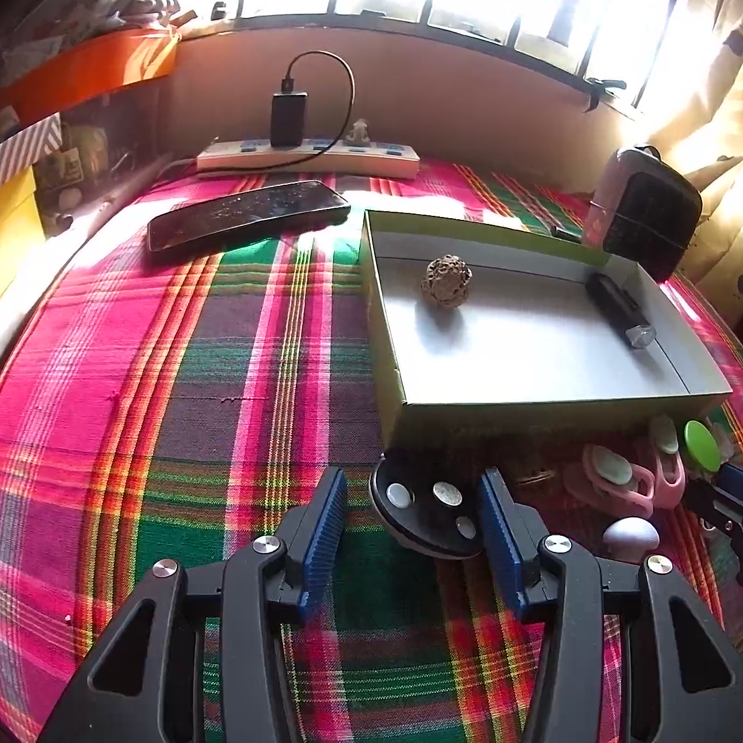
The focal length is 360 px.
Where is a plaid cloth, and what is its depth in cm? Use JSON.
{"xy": [162, 411], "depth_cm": 12.7}
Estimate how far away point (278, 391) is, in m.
0.146
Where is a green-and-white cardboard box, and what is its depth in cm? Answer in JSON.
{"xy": [526, 357], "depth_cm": 18.9}
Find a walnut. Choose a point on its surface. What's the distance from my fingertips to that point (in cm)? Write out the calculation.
Where the fingertips would meet: at (408, 478), depth ≈ 13.1 cm
Walnut: at (446, 281), depth ≈ 18.0 cm
Forward = object depth - fingertip depth = 18.0 - 13.1 = 4.9 cm
Right of the fingertips ≈ 1.9 cm
Down from the fingertips ≈ -8.9 cm
Straight-line distance = √(forward² + right² + down²) = √(4.9² + 1.9² + (-8.9)²) = 10.3 cm
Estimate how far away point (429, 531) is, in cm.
10.0
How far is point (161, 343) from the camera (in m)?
0.149
